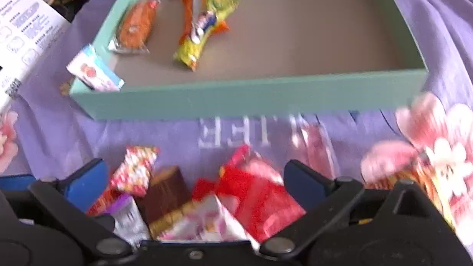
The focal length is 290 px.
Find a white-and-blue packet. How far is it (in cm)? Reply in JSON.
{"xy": [95, 72], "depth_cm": 33.3}
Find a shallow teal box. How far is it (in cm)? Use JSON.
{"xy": [260, 93], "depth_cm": 25.4}
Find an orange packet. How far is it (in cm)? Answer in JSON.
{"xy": [135, 25], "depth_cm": 39.3}
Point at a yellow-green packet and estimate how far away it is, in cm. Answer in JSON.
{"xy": [206, 24], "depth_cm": 33.3}
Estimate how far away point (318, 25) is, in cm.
33.4
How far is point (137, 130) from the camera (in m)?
0.32
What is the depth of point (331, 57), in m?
0.30
